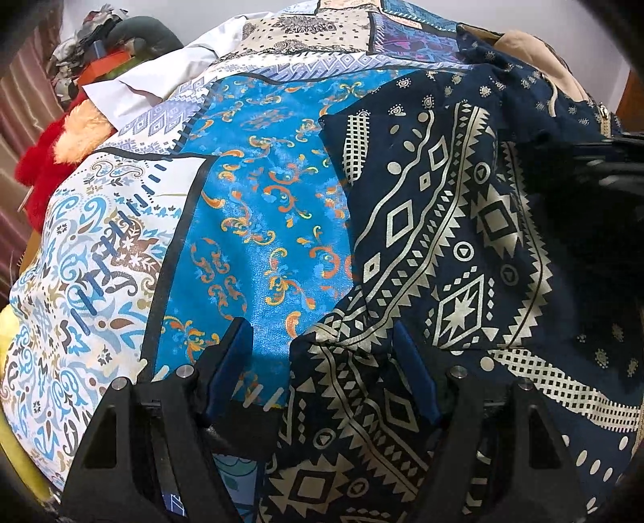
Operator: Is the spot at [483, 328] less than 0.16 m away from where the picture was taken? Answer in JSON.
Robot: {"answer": true}
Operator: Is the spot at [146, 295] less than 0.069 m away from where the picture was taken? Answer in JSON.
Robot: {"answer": false}
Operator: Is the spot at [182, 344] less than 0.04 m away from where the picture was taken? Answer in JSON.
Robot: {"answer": false}
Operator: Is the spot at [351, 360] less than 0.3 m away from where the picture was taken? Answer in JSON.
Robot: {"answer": true}
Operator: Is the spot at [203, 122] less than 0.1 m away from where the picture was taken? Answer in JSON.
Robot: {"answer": false}
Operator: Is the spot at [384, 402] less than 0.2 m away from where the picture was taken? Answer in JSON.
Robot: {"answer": true}
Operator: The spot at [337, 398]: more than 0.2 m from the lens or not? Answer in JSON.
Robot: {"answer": false}
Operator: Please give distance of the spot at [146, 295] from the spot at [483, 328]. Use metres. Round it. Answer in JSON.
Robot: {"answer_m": 0.16}
